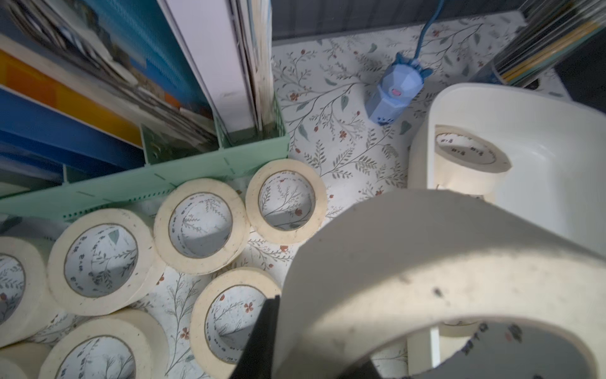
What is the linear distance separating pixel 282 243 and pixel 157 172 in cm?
16.8

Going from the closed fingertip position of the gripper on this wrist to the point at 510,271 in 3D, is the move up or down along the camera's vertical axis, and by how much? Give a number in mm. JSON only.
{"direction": "up", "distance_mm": 34}

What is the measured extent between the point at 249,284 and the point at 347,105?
1.029 ft

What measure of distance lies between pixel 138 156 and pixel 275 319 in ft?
1.019

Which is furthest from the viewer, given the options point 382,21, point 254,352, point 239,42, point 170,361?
point 382,21

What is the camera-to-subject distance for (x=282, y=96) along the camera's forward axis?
0.372 m

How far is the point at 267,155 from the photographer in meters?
0.286

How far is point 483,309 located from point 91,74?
24.6 centimetres

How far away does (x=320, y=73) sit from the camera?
1.284ft

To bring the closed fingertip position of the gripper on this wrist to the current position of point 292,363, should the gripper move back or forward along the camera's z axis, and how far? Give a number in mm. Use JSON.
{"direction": "back", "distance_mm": 41}

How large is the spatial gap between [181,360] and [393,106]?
1.446 ft

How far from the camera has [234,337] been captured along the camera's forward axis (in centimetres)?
28.0

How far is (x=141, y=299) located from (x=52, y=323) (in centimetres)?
10.2

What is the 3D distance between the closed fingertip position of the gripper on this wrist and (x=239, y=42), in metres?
0.194

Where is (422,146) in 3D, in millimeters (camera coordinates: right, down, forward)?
(165, -54, 292)

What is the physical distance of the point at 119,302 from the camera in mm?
246

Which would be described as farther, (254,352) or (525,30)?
(525,30)

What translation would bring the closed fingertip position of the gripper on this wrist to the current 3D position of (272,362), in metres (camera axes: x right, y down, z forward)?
(-0.009, -0.003, -0.033)

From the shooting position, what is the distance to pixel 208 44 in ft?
0.580

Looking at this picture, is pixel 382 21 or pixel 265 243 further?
pixel 382 21

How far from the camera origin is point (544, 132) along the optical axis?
36.4 centimetres

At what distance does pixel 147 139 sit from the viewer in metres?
0.246

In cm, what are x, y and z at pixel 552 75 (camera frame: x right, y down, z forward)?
(52.9, -22.5, 44.7)

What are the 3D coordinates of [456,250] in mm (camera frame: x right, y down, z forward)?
(35, 13, 49)

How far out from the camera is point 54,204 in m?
0.241

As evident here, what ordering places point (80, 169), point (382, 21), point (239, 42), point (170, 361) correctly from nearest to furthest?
1. point (239, 42)
2. point (80, 169)
3. point (170, 361)
4. point (382, 21)

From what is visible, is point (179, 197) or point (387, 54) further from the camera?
point (387, 54)
